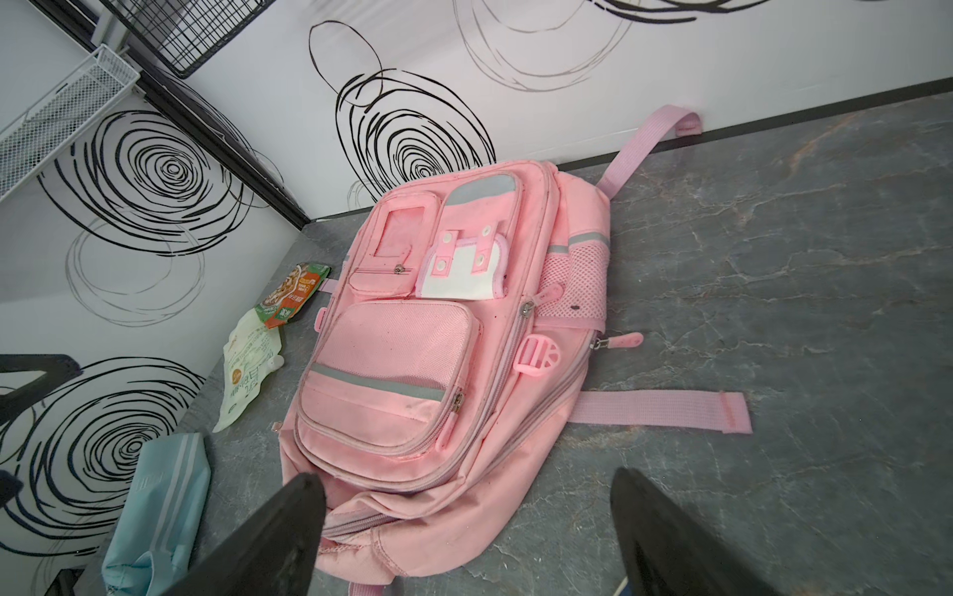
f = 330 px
<question>What would it take, sideways and vertically, for the arm to point at the pink strap at x=670, y=116?</question>
<answer>Right by 9 in, up by 3 in</answer>
<question>How far should the end effector advance along its axis to be level with the zipper slider at x=630, y=340?</question>
<answer>7 in</answer>
<question>I need the approach-axis distance from the fingertips to the pink buckle at x=537, y=354.</question>
<answer>6 in</answer>
<question>For the next grasp on the zipper slider at x=630, y=340, shift left or shift right?</question>
<answer>Right</answer>
<question>Forward gap along the approach axis between gripper tips and the pink strap at x=670, y=116?</question>
<answer>13 in</answer>
